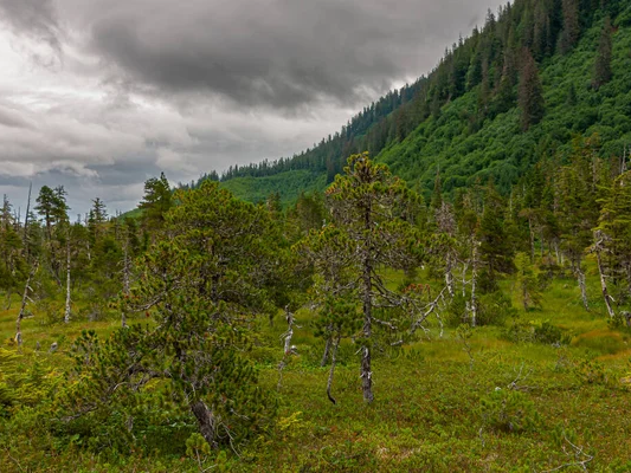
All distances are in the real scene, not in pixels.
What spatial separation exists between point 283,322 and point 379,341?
46.0ft

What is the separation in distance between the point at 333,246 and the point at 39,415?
9.40m

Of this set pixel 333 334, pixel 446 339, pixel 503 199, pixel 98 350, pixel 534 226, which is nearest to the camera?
pixel 98 350

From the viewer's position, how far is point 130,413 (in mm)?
8603

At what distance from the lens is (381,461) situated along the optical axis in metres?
8.31

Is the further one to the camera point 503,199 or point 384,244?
point 503,199

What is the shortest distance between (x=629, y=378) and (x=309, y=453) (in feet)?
47.7

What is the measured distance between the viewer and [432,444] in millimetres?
9509

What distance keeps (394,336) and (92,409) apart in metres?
17.8

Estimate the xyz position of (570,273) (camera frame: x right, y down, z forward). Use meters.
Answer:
(30.48, 4.47, 43.42)

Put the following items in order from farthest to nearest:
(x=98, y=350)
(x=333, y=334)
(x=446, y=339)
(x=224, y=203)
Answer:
1. (x=446, y=339)
2. (x=224, y=203)
3. (x=333, y=334)
4. (x=98, y=350)

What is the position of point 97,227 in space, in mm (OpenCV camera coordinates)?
(-36597, -1478, 62177)

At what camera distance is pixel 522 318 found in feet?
98.2

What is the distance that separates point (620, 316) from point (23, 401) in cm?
3244

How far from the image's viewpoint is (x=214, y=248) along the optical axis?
15.4 meters

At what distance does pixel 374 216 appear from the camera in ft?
44.3

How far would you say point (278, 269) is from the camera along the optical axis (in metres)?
16.6

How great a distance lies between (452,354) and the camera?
72.4 ft

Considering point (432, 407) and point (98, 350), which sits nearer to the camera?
point (98, 350)

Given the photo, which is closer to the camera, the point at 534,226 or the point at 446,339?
the point at 446,339

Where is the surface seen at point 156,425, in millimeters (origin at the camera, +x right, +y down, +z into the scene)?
(-4577, 5456, 10654)

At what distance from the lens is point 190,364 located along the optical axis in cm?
884

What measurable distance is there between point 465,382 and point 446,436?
6.80 m
